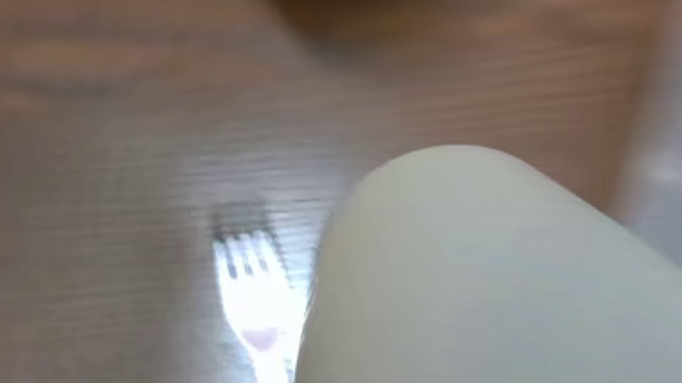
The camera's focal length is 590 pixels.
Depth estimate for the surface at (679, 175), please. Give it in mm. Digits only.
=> 257
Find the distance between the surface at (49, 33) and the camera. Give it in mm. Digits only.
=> 183
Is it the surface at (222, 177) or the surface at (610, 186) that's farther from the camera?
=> surface at (610, 186)
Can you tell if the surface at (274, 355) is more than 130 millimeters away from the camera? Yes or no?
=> yes
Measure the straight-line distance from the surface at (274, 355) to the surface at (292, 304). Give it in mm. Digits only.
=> 26
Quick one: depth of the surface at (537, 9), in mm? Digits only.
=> 218
